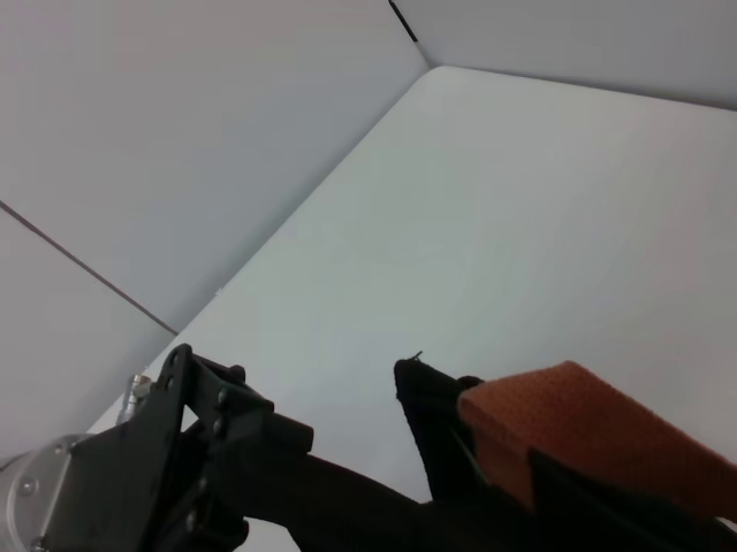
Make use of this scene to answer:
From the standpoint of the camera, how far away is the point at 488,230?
567mm

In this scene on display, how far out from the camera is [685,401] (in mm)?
391

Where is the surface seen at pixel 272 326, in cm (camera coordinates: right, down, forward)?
(-9.9, 4.6, 65.9)

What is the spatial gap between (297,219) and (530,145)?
10.52 inches

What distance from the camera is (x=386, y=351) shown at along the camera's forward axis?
551 millimetres

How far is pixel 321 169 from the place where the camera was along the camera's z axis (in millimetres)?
767

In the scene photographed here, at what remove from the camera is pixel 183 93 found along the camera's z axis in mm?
646

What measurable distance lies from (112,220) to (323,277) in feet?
0.662

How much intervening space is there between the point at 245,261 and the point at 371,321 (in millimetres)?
227

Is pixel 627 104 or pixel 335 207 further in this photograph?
pixel 335 207

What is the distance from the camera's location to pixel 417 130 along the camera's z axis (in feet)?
2.374

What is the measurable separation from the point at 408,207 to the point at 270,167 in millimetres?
167

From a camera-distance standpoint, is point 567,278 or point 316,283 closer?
point 567,278

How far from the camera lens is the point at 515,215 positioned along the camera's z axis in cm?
56.0

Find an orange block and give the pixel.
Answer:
(577, 430)

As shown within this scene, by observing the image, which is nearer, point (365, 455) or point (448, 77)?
point (365, 455)

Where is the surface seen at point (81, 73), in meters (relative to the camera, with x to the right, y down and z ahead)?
(-0.248, -0.172, 0.591)

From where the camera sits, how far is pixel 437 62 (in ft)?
2.557
